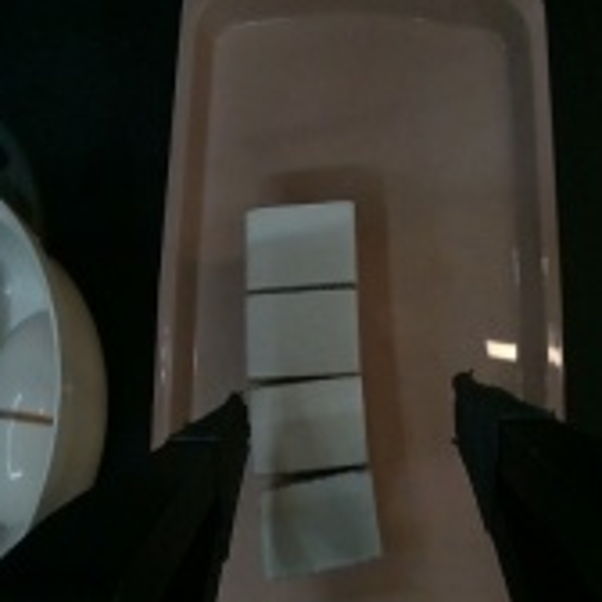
Camera-to-pixel <180, 48> range? Reply in plain English.
Pixel <180, 48> is at a depth of 0.245m.
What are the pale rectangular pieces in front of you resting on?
A smooth pinkish tray
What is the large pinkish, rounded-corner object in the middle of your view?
It is a shallow pinkish tray with a raised rim.
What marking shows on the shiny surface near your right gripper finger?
A small bright light reflection
When you look at this picture and think about how far things are from the camera, which would you say is nearer, the spot at <309, 381> or pixel <220, 109>? Reply in plain English.
Of the spot at <309, 381> and pixel <220, 109>, nearest the camera position is the spot at <309, 381>.
